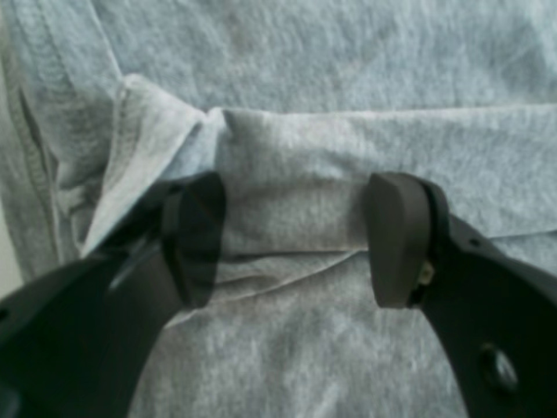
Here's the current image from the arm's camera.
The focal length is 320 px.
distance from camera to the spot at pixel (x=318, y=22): 4 in
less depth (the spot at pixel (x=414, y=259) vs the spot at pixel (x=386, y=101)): the spot at pixel (x=414, y=259)
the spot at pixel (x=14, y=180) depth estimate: 5 in
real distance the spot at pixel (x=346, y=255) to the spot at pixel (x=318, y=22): 3 in
